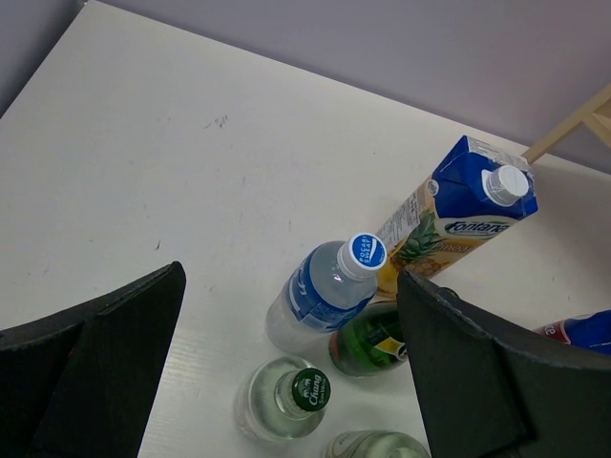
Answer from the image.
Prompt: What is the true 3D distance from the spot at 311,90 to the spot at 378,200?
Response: 23.0 centimetres.

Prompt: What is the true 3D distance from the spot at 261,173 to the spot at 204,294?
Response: 19.1 centimetres.

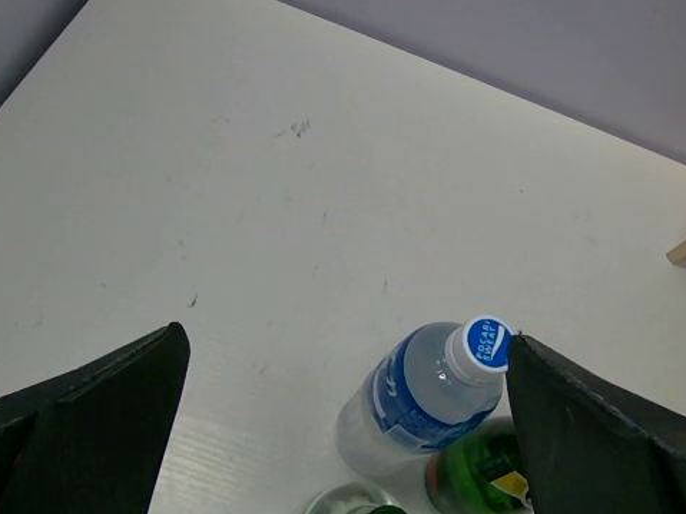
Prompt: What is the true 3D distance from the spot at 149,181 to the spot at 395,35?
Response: 34.3 centimetres.

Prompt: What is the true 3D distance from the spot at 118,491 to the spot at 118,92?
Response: 50.4 centimetres.

